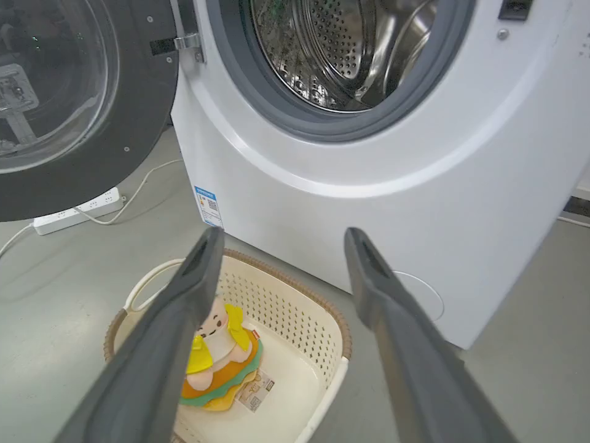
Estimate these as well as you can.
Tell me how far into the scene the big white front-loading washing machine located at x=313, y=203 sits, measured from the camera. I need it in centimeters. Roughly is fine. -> 49 cm
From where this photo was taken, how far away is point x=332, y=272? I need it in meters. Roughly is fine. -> 0.57 m
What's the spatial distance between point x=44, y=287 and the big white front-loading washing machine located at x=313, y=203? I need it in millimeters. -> 656 mm
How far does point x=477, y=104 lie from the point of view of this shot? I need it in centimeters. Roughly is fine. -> 31 cm
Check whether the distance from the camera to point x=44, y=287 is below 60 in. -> yes
